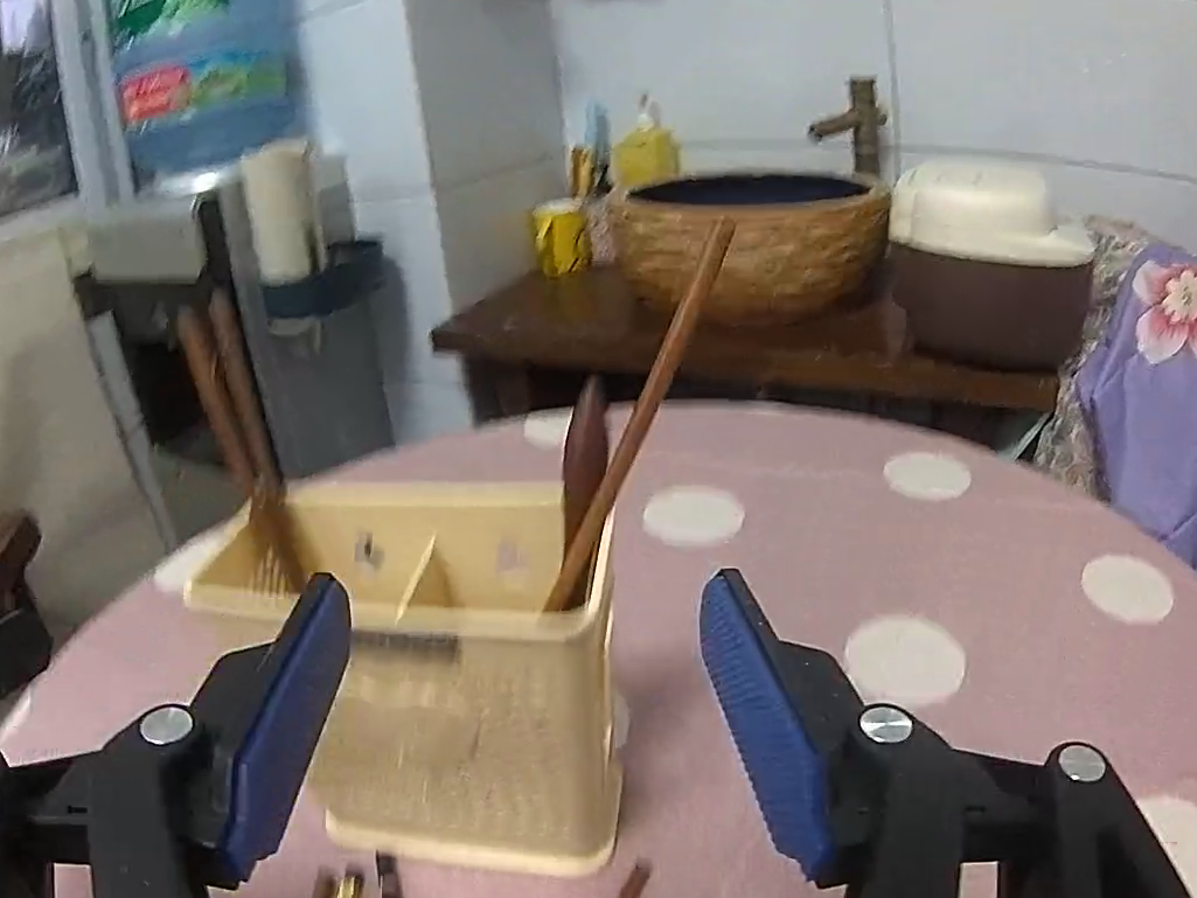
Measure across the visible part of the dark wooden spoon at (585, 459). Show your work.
Real size ≈ 4.8 cm
Endpoints: (582, 520), (590, 377)
Apparent size = √((590 − 582)² + (520 − 377)²) = 143 px
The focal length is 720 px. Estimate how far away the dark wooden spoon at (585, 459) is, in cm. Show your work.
Distance = focal length × real size / apparent size = 720 × 4.8 / 143 = 24.2 cm
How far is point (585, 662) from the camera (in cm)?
19.9
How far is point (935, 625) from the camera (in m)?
0.349
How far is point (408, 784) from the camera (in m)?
0.245
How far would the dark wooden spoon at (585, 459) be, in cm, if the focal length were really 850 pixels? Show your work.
Distance = focal length × real size / apparent size = 850 × 4.8 / 143 = 28.5 cm
